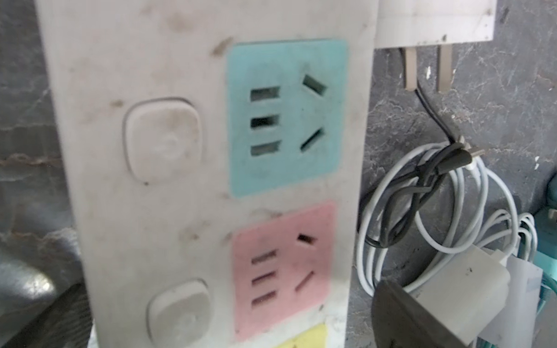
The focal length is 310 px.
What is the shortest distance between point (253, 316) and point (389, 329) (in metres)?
0.037

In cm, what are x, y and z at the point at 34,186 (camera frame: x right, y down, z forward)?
(-6.6, 0.3, 7.5)

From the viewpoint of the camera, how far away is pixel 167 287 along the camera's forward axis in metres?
0.073

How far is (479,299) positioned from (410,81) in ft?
0.412

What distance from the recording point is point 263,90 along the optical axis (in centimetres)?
6.9

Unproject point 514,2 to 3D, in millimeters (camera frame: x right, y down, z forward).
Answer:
(129, -90, 180)

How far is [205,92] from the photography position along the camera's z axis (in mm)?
62

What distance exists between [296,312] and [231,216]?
0.137ft

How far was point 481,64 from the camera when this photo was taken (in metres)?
0.180

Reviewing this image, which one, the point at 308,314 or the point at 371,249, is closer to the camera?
the point at 308,314

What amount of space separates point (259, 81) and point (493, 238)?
0.788ft

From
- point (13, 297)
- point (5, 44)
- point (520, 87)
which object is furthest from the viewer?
point (520, 87)

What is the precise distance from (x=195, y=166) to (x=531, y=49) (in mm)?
233

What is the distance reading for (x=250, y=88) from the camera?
67 mm

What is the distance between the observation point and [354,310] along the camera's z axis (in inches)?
7.28

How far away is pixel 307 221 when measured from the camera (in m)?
0.090

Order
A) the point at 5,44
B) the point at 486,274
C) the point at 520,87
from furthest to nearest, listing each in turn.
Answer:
the point at 520,87, the point at 486,274, the point at 5,44

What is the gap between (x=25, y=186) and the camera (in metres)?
0.074

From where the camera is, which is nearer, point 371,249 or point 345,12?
point 345,12

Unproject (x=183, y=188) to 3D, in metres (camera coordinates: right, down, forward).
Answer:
(-0.021, 0.003, 0.066)

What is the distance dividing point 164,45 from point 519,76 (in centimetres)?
23.1

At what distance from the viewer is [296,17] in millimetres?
68

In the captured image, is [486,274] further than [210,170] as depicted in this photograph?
Yes
